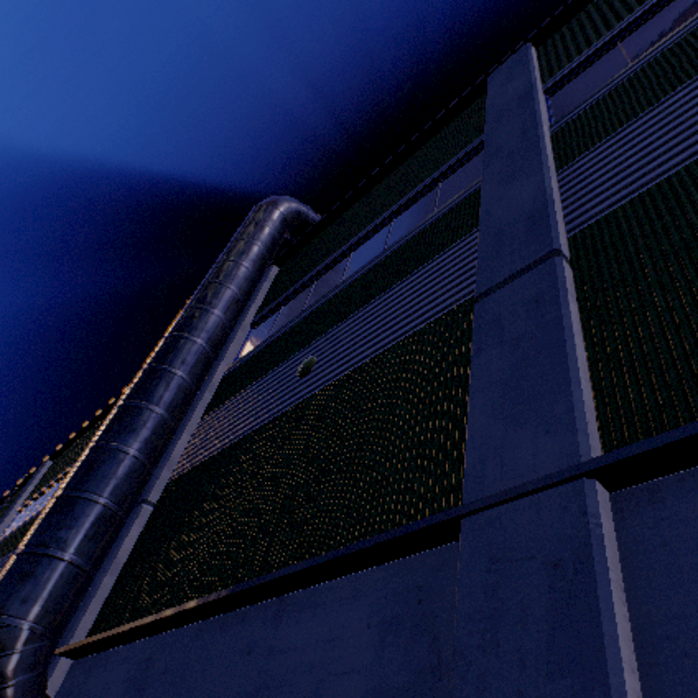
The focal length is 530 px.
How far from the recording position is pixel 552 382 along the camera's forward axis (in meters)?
3.62

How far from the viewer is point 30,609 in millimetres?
6406

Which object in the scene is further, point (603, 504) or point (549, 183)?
point (549, 183)

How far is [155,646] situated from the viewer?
607cm

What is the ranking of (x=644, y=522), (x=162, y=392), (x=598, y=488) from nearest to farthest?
(x=644, y=522) → (x=598, y=488) → (x=162, y=392)

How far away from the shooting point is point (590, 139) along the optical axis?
6.13 meters

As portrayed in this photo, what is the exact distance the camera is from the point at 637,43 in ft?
23.6

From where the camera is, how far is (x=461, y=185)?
880 centimetres

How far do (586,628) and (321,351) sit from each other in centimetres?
626

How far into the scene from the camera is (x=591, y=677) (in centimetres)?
216

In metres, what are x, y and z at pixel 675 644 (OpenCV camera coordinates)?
(1.52, 1.37, 2.17)

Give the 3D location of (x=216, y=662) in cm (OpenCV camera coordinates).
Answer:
(-123, 297, 493)

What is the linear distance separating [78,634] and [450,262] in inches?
294

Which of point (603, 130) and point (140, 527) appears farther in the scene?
point (140, 527)

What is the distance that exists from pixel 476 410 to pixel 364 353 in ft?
10.1

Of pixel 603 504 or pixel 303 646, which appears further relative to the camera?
pixel 303 646

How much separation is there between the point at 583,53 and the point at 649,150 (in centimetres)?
413

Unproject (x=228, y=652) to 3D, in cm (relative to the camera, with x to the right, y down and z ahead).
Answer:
(-111, 285, 489)

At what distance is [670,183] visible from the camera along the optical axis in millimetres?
4429

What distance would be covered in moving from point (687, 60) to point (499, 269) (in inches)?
127

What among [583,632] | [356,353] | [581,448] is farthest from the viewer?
[356,353]

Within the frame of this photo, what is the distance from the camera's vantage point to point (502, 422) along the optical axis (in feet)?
12.3

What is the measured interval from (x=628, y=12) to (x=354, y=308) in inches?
238
